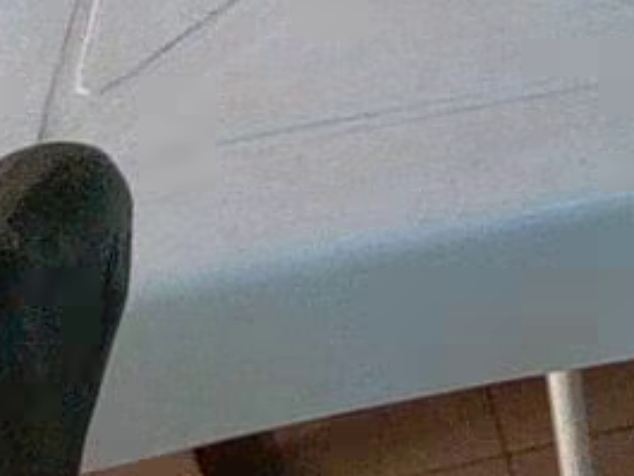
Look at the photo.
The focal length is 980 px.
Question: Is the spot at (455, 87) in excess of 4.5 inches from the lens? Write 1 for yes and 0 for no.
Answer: 1

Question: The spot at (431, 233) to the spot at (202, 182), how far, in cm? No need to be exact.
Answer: 4

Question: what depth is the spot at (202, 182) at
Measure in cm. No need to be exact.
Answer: 18

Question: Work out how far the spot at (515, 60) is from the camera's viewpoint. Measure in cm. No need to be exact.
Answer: 19

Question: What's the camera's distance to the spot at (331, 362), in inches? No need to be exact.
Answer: 7

